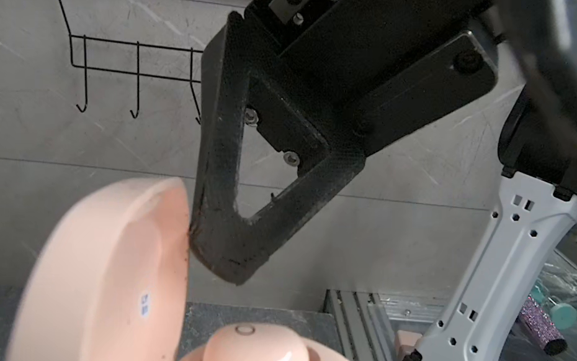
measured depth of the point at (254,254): 109 millimeters
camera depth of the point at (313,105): 146 millimeters
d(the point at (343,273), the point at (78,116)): 502 millimeters
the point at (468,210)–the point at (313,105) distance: 662 millimeters
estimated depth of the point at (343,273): 753 millimeters
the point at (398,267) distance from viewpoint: 758 millimeters
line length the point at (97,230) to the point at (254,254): 58 millimeters
